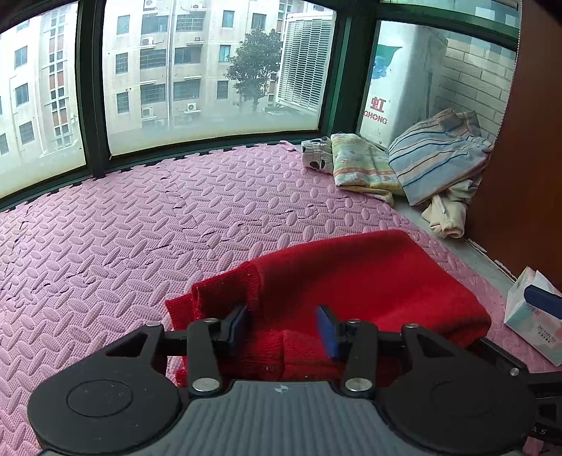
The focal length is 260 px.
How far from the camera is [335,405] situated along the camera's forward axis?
0.053 metres

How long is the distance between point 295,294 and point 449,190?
15.14 inches

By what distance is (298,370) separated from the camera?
0.114 m

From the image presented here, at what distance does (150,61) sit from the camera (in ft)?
1.232

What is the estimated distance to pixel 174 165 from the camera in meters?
0.464

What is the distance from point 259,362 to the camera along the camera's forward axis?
0.378 feet

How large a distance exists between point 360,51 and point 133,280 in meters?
0.732

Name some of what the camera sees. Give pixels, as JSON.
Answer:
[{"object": "tissue box", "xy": [530, 316]}]

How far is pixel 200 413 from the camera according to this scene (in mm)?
49

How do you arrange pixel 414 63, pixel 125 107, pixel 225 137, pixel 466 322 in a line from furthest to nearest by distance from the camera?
pixel 414 63 → pixel 225 137 → pixel 125 107 → pixel 466 322

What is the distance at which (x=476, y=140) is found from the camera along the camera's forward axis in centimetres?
34.6

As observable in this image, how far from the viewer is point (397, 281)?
204 millimetres

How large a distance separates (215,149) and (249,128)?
11.5 centimetres

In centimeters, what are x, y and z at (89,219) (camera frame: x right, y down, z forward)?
(-28.7, -4.2, 31.0)

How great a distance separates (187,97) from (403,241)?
513 millimetres

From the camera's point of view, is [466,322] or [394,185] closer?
[466,322]

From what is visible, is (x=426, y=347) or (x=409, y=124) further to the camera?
(x=409, y=124)

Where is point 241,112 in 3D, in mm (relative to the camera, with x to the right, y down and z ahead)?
(-100, -326, 565)
